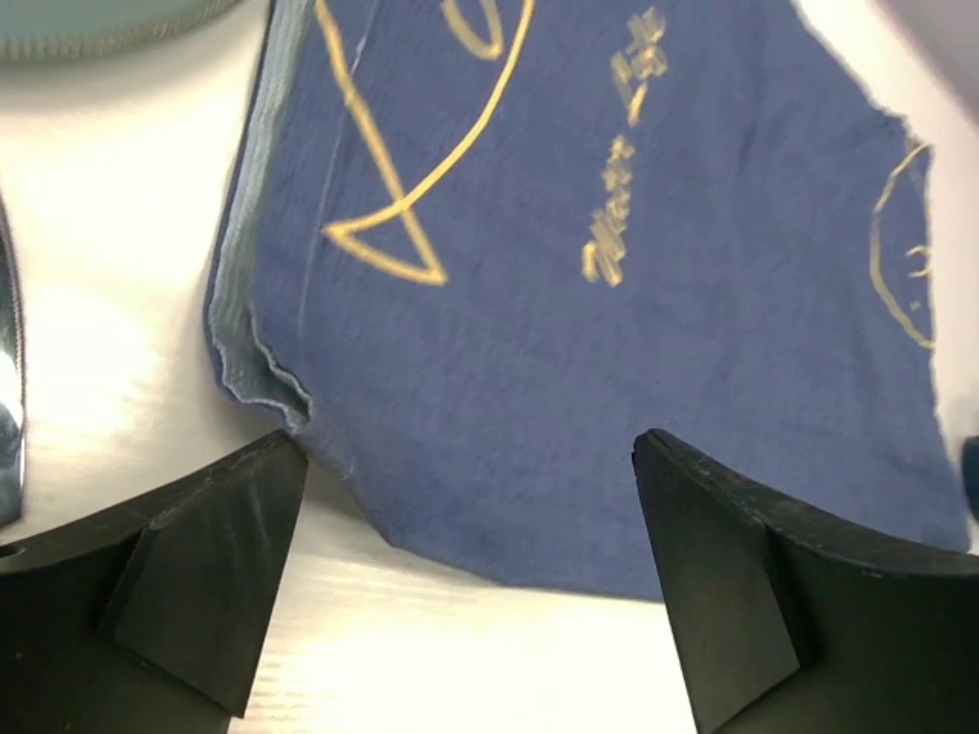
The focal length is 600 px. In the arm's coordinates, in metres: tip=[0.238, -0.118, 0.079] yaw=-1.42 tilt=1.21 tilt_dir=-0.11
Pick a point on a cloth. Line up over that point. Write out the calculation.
Cloth: at (531, 233)
Where the gripper would land: (373, 461)
Offset right in the picture: about 0.069 m
Offset up in the picture: about 0.103 m
Picture right, in the arm's axes = (cos(yaw), sin(yaw)) = (cos(-1.42), sin(-1.42)) = (0.150, -0.989)
Picture up, in the arm's axes = (-sin(yaw), cos(yaw)) = (0.989, 0.150)
Move = offset right * picture right + offset up * picture up = 0.069 * (0.150, -0.989) + 0.103 * (0.989, 0.150) = (0.112, -0.053) m
Target = tip + move = (0.238, -0.118) + (0.112, -0.053) = (0.350, -0.171) m
Distance to move = sqrt(0.112^2 + (-0.053)^2) = 0.124 m
Already lined up (within 0.02 m)? 0.124 >= 0.02, so no
